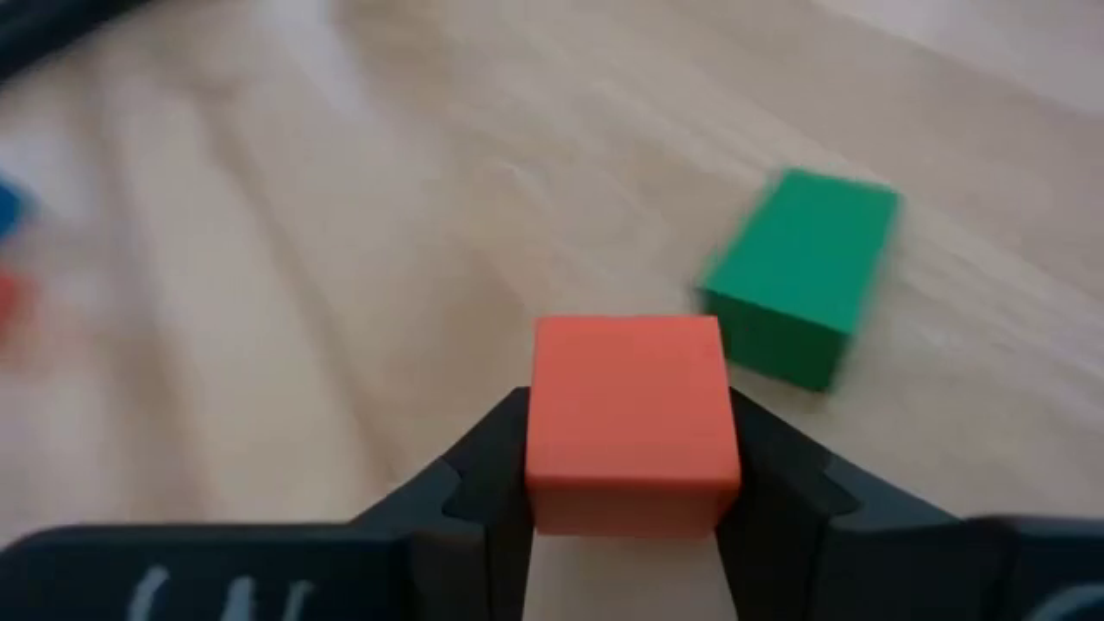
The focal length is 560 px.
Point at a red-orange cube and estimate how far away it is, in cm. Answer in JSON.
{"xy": [625, 420], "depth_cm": 8.0}
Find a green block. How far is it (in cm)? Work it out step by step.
Position in the image: (802, 273)
Opposite edges: (728, 248), (868, 296)
Size in the image = √((868 − 728)² + (296 − 248)²) = 148 px
Physical size ≈ 2.9 cm
Distance = focal length × physical size ÷ size in the image = 560 × 2.9 ÷ 148 = 11.0 cm
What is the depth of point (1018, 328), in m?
0.115
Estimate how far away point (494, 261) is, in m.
0.160
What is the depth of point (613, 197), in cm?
16.1
